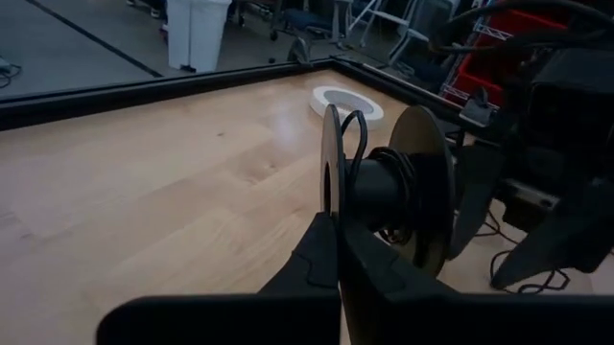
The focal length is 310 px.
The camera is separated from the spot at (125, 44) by 260 cm.
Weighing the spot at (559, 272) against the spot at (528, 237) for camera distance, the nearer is the spot at (528, 237).
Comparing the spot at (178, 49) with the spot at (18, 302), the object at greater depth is the spot at (178, 49).
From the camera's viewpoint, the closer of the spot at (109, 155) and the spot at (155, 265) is the spot at (155, 265).
